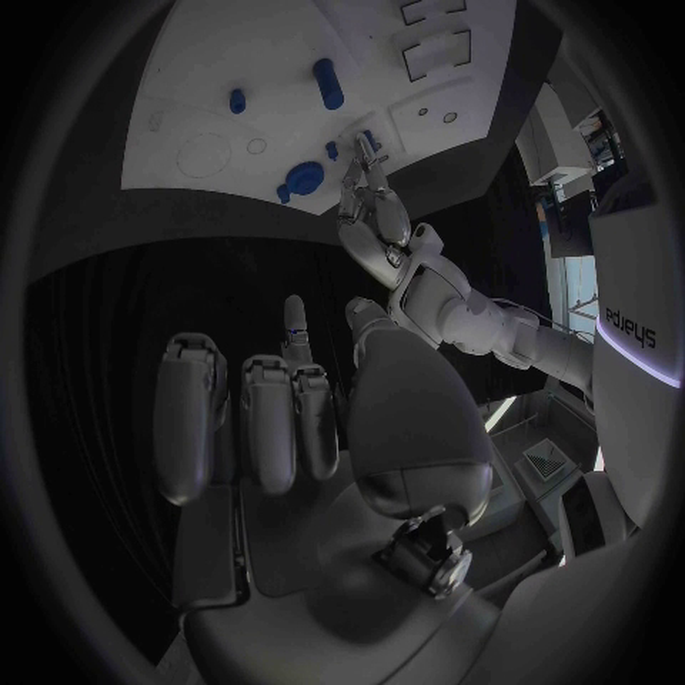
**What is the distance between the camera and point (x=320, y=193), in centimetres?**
The depth is 32.9 cm.

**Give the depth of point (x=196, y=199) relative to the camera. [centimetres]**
Somewhere near 20.1 cm.

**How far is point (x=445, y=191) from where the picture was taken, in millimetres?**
Maybe 456 mm.

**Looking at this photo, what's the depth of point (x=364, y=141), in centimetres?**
Its depth is about 18.8 cm.

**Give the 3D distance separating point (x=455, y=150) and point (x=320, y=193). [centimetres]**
Straight line: 27.9 cm.

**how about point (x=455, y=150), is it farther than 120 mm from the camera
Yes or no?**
yes

